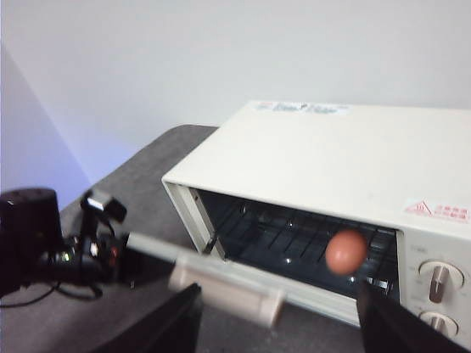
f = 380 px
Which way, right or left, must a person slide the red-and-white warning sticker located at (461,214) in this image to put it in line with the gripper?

left

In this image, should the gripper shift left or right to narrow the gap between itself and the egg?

right

